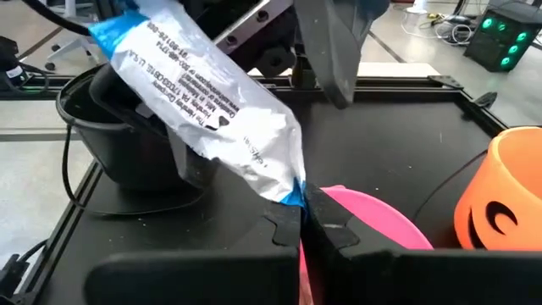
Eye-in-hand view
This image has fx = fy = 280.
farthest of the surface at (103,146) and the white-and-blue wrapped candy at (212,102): the surface at (103,146)
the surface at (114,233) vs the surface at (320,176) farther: the surface at (320,176)
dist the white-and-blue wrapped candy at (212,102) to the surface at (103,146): 10.3 inches
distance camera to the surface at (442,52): 123.1 inches
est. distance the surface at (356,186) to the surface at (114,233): 13.3 inches
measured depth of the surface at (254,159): 3.8 inches
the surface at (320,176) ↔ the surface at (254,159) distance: 13.7 inches
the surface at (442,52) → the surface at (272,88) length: 132.5 inches
